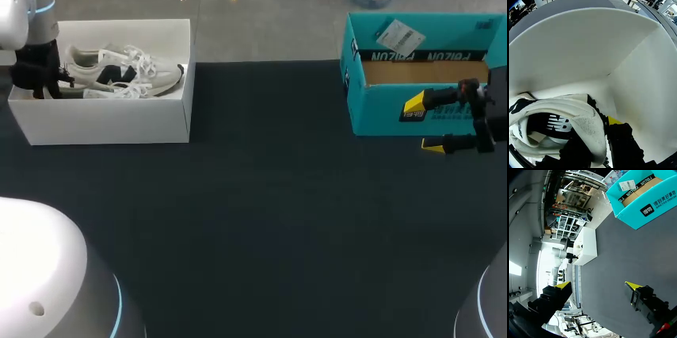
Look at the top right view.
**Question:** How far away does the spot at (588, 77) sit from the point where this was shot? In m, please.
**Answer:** about 0.135 meters

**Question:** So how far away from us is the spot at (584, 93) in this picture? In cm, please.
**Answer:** about 15.7 centimeters

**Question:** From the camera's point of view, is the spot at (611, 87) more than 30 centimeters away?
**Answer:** no

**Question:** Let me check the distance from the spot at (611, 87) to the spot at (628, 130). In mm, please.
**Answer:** about 99 millimeters

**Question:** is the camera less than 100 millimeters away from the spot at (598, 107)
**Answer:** no

